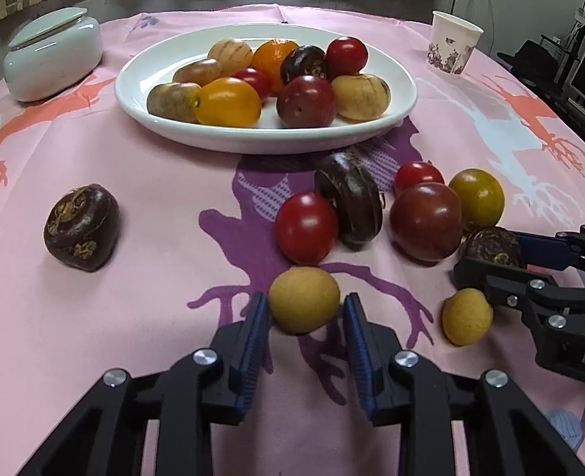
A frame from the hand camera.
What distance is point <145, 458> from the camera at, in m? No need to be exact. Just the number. 0.08
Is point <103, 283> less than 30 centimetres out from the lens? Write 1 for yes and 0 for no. 1
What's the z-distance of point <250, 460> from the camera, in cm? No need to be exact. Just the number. 9
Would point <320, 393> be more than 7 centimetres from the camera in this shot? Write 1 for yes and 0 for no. 1
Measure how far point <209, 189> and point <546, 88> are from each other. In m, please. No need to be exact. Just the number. 1.32
